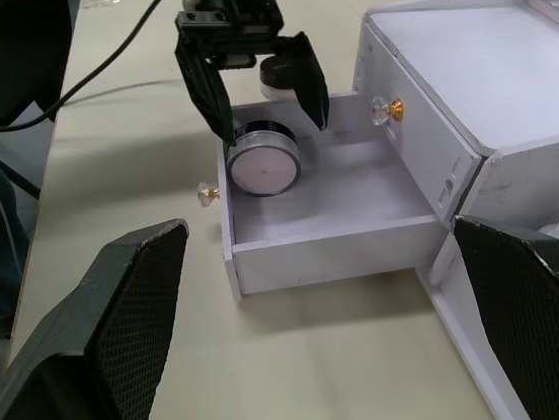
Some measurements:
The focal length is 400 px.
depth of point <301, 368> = 0.232m.
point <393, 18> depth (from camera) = 0.270m.
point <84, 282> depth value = 0.068m.
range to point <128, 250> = 0.075m.
